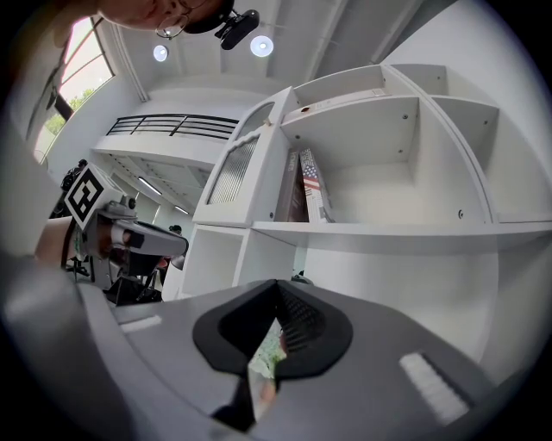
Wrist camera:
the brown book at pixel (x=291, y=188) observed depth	33 cm
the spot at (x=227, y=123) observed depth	237 cm
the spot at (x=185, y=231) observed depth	564 cm
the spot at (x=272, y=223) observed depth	23 cm
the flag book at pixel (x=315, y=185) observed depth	29 cm
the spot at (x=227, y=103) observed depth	242 cm
